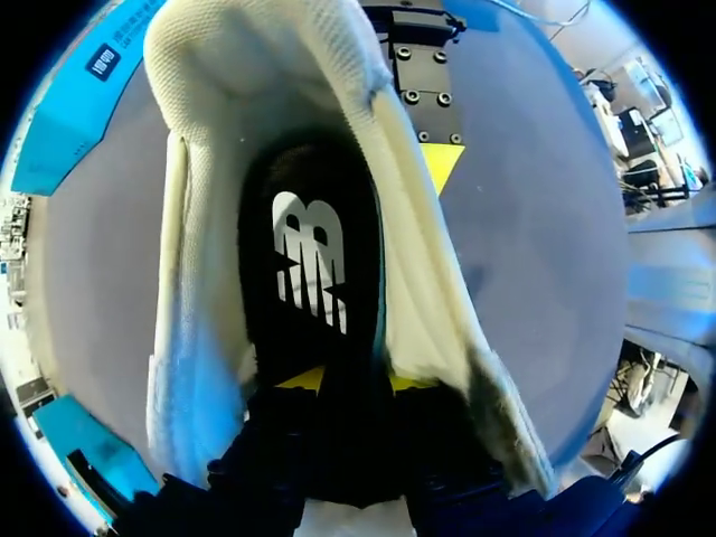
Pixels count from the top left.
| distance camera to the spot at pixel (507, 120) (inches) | 5 |
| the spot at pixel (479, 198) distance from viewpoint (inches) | 5 |
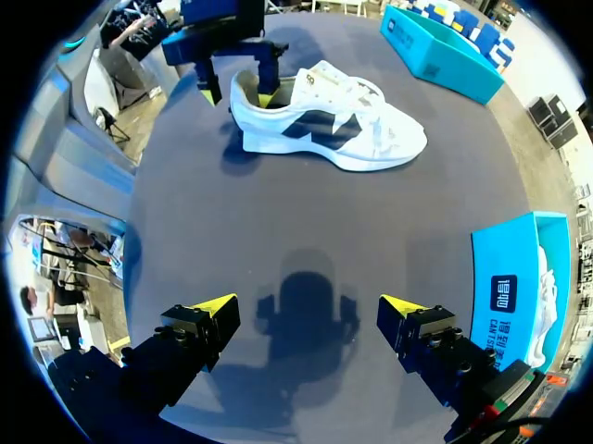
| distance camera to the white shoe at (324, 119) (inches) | 8 |
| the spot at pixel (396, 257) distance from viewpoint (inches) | 10 |
